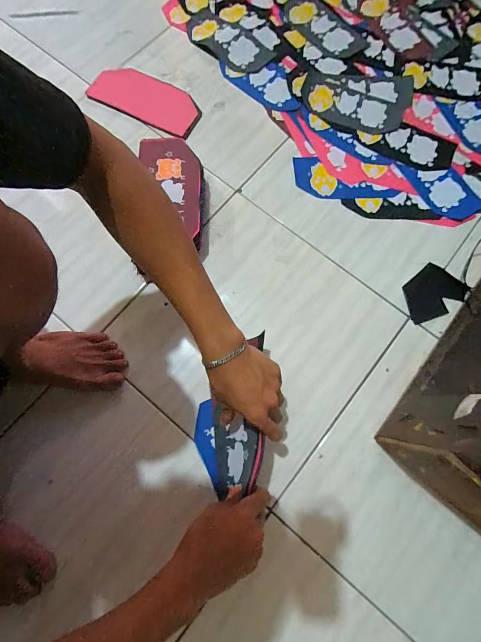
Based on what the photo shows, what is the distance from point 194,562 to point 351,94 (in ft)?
2.862

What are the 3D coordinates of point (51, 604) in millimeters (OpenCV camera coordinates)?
(-265, 397, 443)

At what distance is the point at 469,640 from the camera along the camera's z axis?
44.6 cm

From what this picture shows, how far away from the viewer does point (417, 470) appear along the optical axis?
0.467 meters

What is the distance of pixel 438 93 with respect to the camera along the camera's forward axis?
0.696 m

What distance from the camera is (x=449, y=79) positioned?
0.702 metres

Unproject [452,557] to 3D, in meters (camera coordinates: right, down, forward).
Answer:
(0.317, 0.353, 0.473)

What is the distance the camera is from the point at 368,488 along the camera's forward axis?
19.51 inches

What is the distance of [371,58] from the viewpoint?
72.0 centimetres

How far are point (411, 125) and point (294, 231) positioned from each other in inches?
13.91

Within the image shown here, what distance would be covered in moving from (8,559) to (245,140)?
82.1cm

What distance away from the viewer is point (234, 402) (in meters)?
0.366

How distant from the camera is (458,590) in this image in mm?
463

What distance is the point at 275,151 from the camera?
0.651 meters

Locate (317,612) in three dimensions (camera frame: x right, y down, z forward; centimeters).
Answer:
(10.9, 40.9, 44.4)

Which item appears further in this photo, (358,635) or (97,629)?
(358,635)

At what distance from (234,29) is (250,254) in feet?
1.840

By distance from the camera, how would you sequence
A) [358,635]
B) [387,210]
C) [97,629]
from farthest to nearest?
[387,210], [358,635], [97,629]

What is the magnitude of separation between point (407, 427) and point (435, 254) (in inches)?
13.24

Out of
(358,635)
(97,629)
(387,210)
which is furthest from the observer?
(387,210)

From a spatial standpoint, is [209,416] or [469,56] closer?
[209,416]

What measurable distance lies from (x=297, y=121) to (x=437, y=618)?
894mm

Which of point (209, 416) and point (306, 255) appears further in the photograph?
point (306, 255)
